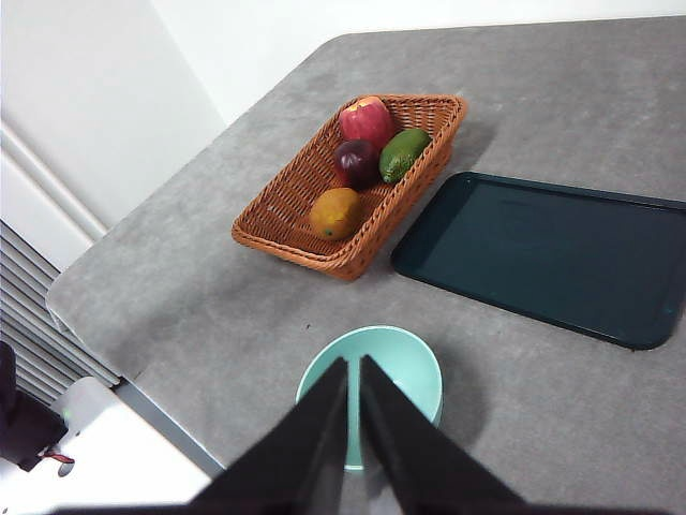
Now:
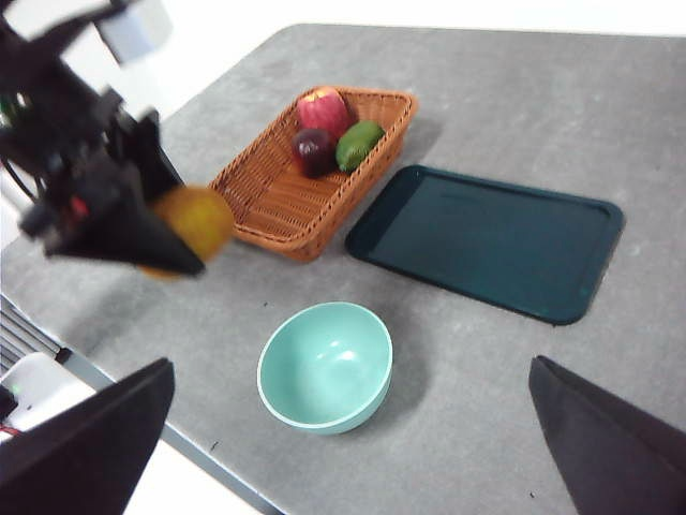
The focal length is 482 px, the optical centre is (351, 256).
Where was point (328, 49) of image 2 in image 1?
[373, 58]
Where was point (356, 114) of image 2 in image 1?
[401, 122]
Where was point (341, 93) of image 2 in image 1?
[385, 102]
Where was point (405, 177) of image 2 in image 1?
[456, 185]
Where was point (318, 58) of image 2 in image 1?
[363, 68]
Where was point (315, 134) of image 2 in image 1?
[357, 146]
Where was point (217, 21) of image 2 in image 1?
[264, 40]
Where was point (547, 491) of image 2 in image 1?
out of view
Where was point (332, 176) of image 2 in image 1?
[377, 188]
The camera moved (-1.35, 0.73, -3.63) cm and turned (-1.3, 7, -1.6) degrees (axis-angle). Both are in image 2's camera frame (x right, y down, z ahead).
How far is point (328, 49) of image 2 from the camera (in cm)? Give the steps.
Match in image 1: (373, 58)
Lens distortion: small
Without the rotation = (373, 58) rotated by (1.3, -7, 1.6) degrees = (320, 45)
Shift in x = 320 - 328 = -8 px, too small to triangulate
Depth by eye ≈ 93.6 cm
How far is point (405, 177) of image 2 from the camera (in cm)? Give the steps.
Match in image 1: (456, 185)
Lens distortion: small
Without the rotation = (456, 185) rotated by (1.3, -7, 1.6) degrees = (398, 177)
Shift in x = 398 - 405 = -7 px, too small to triangulate
Depth by eye ≈ 62.4 cm
